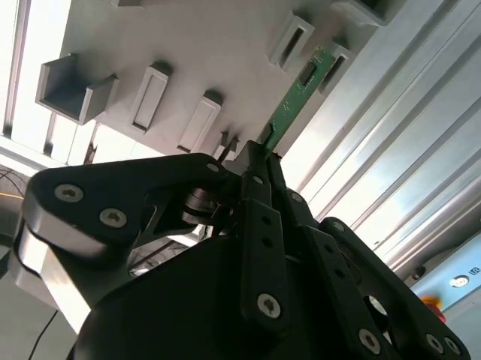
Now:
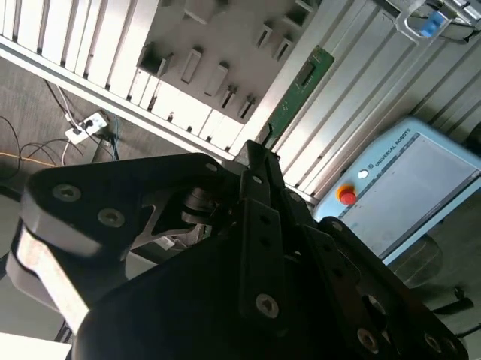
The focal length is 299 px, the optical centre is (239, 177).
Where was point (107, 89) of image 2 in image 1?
[8, 136]
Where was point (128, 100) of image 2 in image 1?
[48, 154]
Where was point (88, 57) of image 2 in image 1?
out of view
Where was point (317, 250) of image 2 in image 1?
on the gripper
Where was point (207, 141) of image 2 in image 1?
hidden
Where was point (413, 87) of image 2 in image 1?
out of view
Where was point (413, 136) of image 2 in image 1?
out of view
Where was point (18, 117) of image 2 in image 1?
out of view
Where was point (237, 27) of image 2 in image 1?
[238, 24]
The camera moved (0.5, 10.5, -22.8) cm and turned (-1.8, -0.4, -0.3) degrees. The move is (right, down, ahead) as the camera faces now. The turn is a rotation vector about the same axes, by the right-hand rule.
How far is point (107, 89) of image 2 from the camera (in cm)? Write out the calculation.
Same point in image 1: (8, 136)
Lens distortion: small
Without the rotation = (8, 136) rotated by (1.8, 0.4, 0.3) degrees = (10, 125)
Parallax in x = 10 − 107 = -97 px
Pixels from centre = 10 − 239 = -229 px
Depth = (focal length × move right − pixels from centre × move ahead) / parallax = (299 × 0.5 − (-229) × (-22.8)) / (-97) = (149.5 − 5221.2) / (-97) = -5071.7 / (-97) = 52.3 cm
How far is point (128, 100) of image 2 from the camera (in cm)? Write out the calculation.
Same point in image 1: (48, 154)
Lens distortion: small
Without the rotation = (48, 154) rotated by (1.8, 0.4, 0.3) degrees = (51, 144)
Parallax in x = 51 − 128 = -77 px
Pixels from centre = 51 − 239 = -188 px
Depth = (focal length × move right − pixels from centre × move ahead) / parallax = (299 × 0.5 − (-188) × (-22.8)) / (-77) = (149.5 − 4286.4) / (-77) = -4136.9 / (-77) = 53.7 cm
